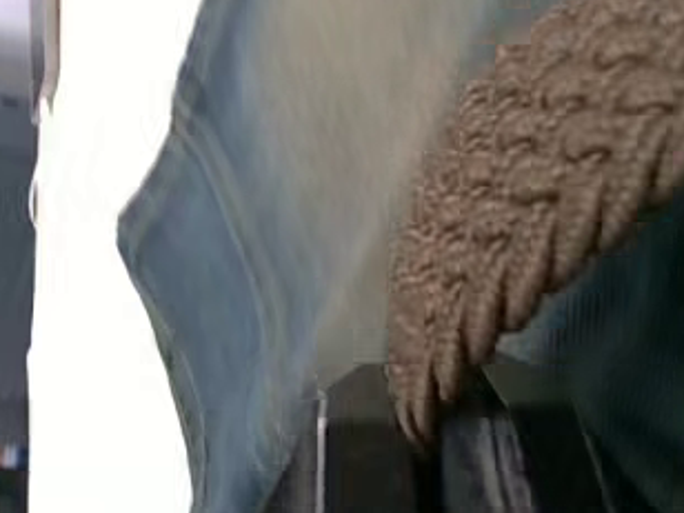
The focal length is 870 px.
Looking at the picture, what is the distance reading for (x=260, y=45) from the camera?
0.897 ft

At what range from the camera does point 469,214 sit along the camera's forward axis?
0.08m

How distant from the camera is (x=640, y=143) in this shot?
66 mm

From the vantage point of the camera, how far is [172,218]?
0.34 meters

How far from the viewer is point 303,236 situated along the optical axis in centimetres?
22.3

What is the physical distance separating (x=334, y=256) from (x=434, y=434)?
0.436ft

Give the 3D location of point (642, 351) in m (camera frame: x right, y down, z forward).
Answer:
(0.034, 0.011, 0.097)

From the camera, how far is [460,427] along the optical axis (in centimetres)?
6.9

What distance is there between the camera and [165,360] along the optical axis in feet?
1.07

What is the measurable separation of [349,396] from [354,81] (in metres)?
0.14

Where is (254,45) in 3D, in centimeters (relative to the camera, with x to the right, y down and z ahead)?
(-2.7, -6.5, 27.8)

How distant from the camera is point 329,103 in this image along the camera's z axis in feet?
0.71

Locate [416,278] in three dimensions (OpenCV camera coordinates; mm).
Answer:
(7, 2, 79)

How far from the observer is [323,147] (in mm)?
218
